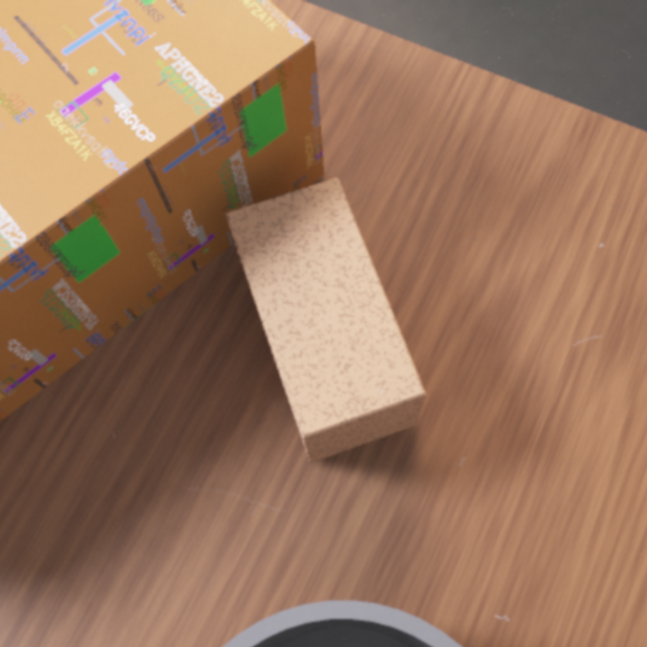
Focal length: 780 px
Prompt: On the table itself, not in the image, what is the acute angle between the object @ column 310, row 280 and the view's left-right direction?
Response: 71°

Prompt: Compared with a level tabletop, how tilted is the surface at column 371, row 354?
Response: 0°

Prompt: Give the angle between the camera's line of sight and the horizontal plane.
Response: 69°

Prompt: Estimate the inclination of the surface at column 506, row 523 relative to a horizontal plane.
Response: 0°

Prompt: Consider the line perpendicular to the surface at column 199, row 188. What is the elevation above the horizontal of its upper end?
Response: 0°

